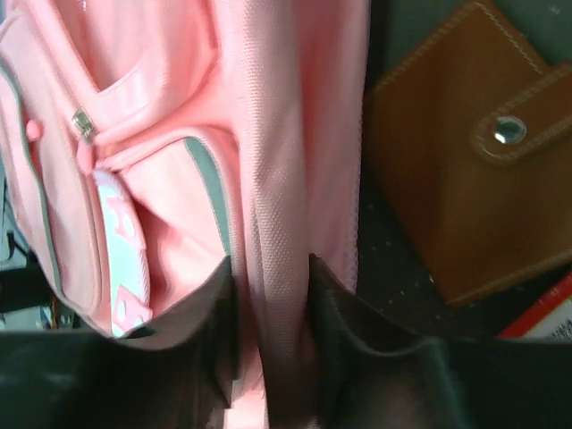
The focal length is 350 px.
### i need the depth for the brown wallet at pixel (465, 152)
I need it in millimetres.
about 142 mm

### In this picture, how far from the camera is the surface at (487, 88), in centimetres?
about 13.5 cm

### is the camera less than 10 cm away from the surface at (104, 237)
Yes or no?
no

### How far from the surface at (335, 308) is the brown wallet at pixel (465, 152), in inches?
about 3.7 in

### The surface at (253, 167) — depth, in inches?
about 4.3 in

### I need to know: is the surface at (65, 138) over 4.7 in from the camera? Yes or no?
yes

